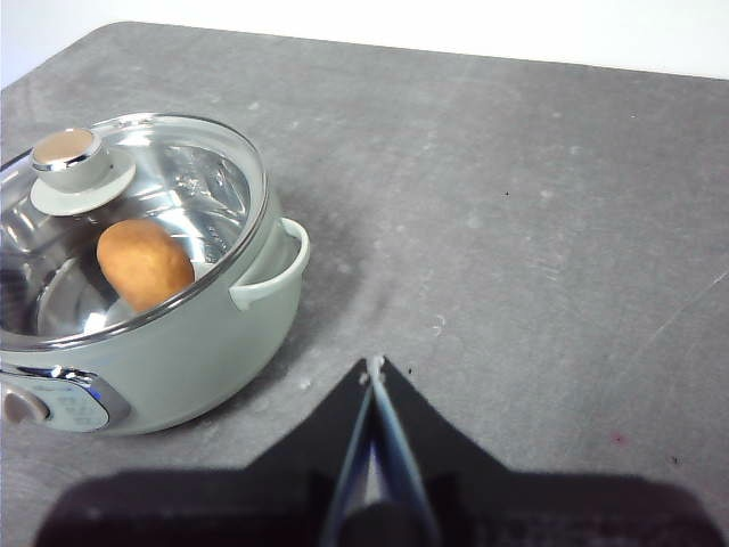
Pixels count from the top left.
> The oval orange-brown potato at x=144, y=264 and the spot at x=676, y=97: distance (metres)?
0.635
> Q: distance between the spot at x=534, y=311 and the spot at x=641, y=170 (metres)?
0.232
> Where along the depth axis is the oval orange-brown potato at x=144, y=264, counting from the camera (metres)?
0.382
